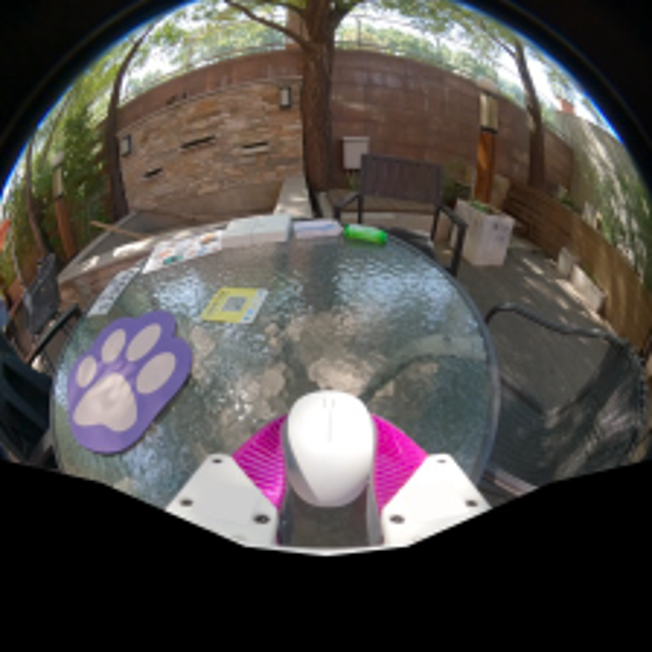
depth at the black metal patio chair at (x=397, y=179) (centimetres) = 124
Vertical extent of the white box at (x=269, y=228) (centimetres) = 3
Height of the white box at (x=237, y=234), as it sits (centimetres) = 3
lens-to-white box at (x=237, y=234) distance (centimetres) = 52
